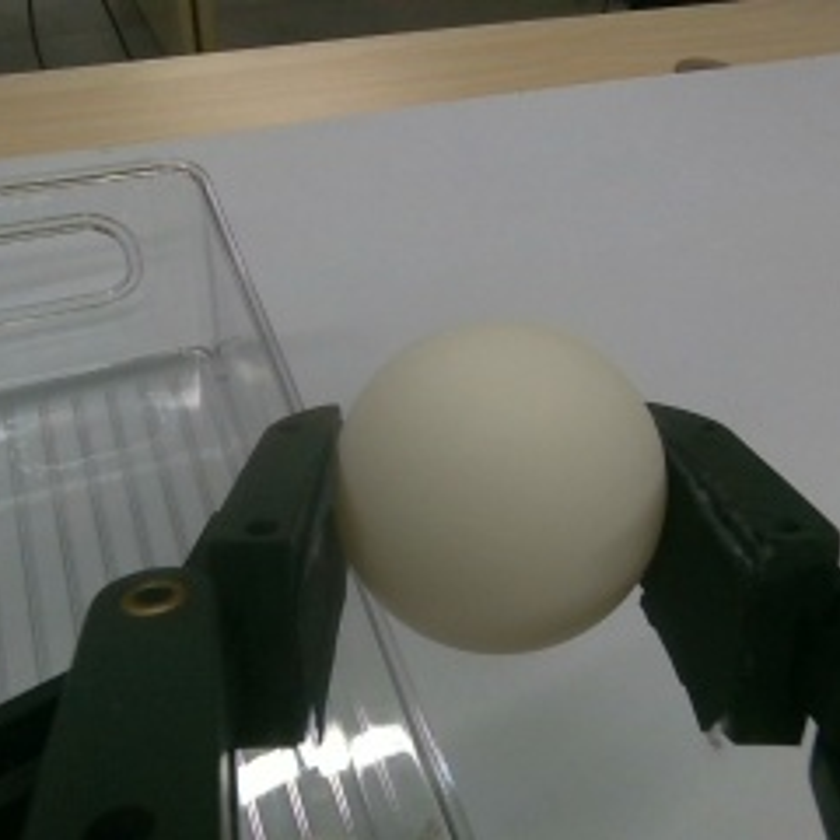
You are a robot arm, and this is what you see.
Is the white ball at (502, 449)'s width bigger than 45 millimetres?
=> No.
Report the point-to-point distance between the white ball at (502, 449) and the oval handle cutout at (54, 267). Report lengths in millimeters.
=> 194
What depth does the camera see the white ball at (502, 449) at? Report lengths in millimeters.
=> 71
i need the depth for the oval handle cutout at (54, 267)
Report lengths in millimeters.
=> 221
